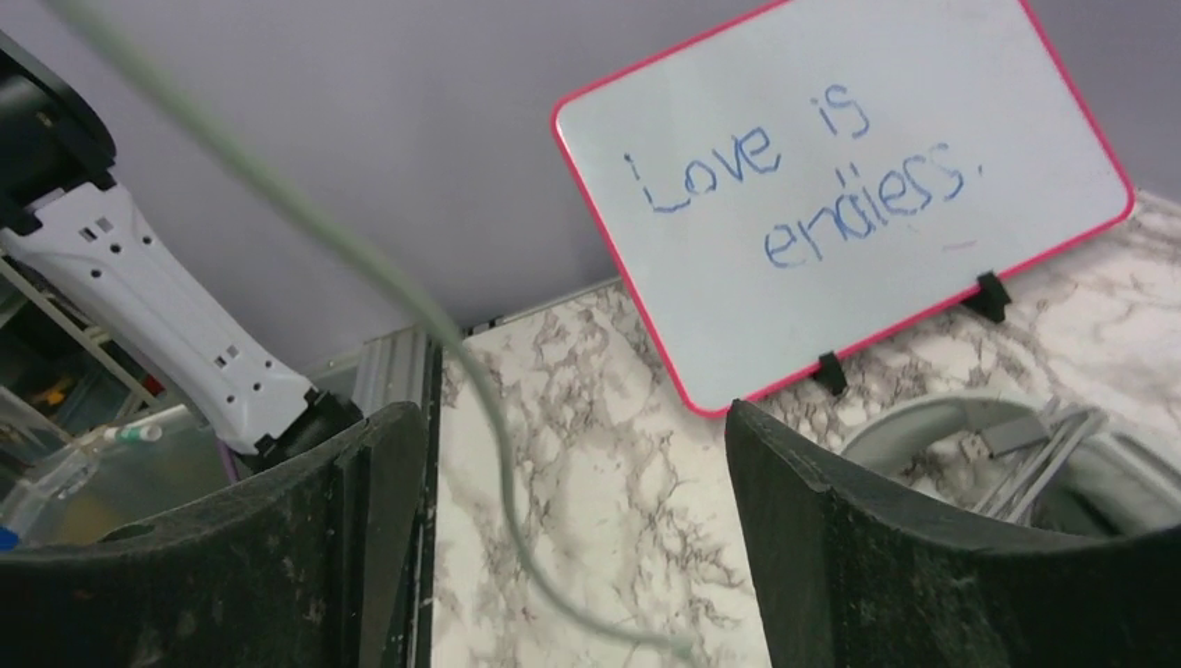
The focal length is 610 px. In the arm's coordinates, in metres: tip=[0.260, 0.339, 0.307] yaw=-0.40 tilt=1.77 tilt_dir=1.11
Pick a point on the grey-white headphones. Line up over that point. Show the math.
Grey-white headphones: at (1109, 494)
Going straight down, the gripper lands: below the picture
Gap right in the picture ≈ 0.211 m
Gap up in the picture ≈ 0.076 m
Picture right, in the arm's axes = (cos(yaw), sin(yaw)) = (cos(-0.40), sin(-0.40)) = (0.921, -0.389)
Picture up, in the arm's axes = (-sin(yaw), cos(yaw)) = (0.389, 0.921)
Move = gap right × picture right + gap up × picture up = 0.211 × (0.921, -0.389) + 0.076 × (0.389, 0.921) = (0.224, -0.012) m
Goal = tip + move = (0.260, 0.339) + (0.224, -0.012) = (0.484, 0.327) m
Distance to move = √(0.224² + (-0.012)²) = 0.224 m
Lined up already (within 0.02 m)? 0.224 ≥ 0.02, so no
